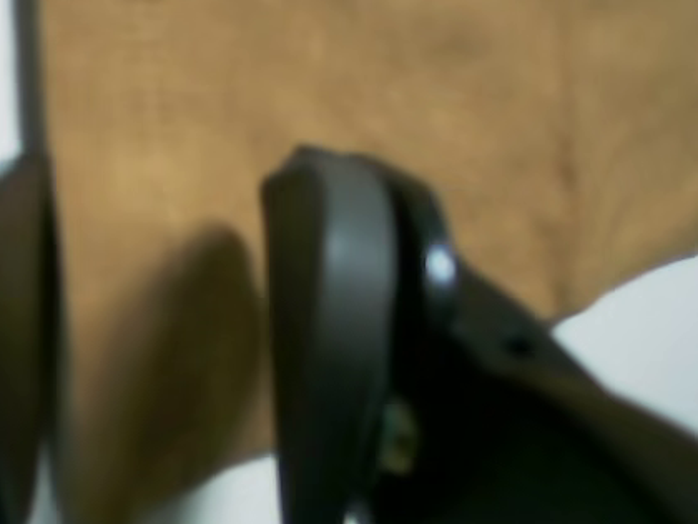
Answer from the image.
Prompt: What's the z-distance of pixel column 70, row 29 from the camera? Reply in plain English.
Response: Around 4.1 inches.

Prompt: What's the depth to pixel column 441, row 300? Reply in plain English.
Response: Close to 3.5 inches.

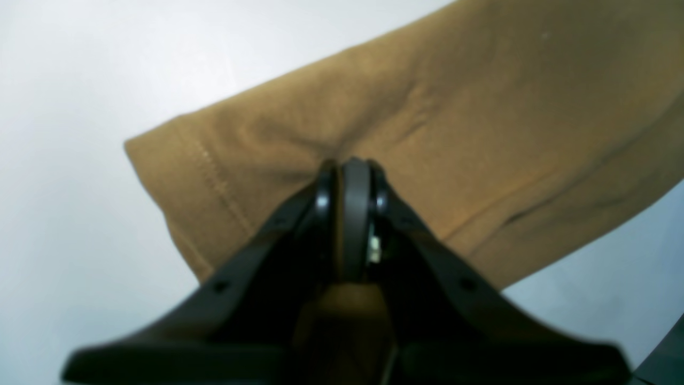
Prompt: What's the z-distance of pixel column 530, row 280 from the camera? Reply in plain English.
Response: Around 6.5 inches.

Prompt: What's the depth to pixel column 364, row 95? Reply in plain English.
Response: Close to 5.1 inches.

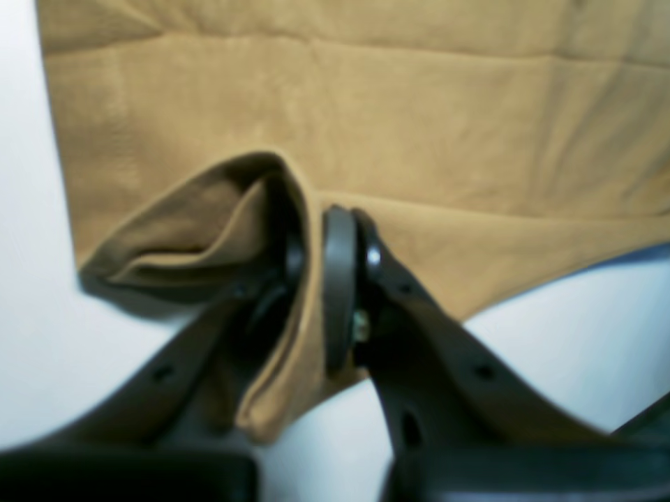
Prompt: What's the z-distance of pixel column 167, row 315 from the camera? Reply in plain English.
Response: Around 5.1 inches.

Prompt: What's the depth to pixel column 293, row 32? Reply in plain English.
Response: Close to 5.6 inches.

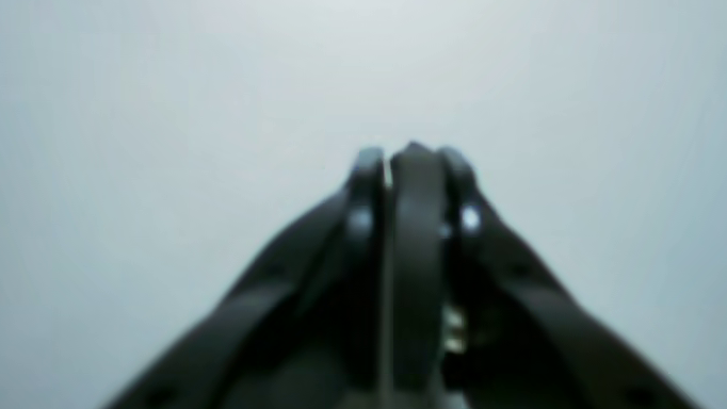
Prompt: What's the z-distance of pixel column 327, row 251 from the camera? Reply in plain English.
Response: Around 3.7 inches.

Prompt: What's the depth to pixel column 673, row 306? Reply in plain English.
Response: Close to 5.0 inches.

